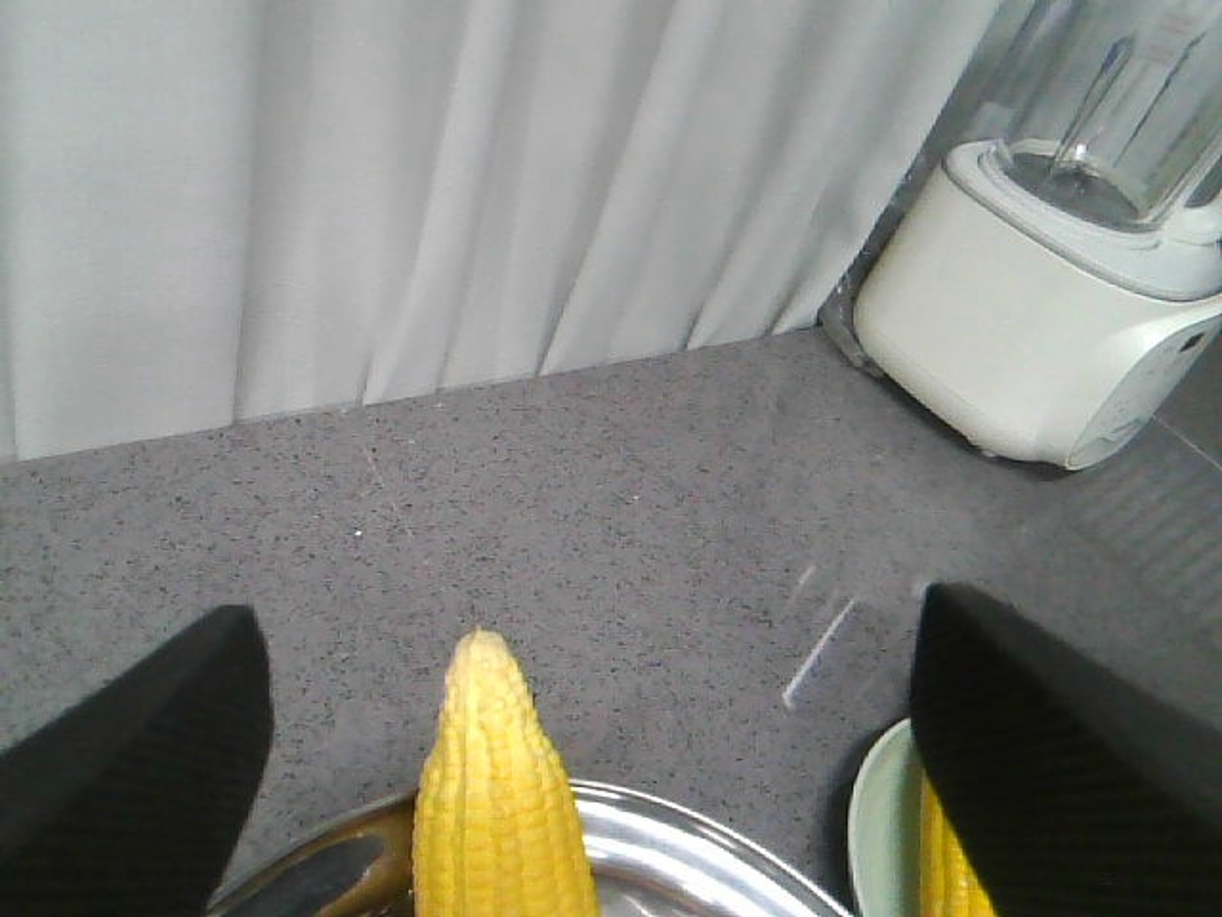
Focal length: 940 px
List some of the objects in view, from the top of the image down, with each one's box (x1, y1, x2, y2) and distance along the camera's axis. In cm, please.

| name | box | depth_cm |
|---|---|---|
| white curtain | [0, 0, 997, 457] | 41.3 |
| white blender | [853, 0, 1222, 468] | 60.8 |
| yellow corn cob | [412, 630, 600, 917] | 22.4 |
| light green plate | [848, 720, 922, 917] | 42.9 |
| yellow corn cob | [920, 778, 995, 917] | 38.2 |
| silver metal bowl | [208, 781, 850, 917] | 27.1 |

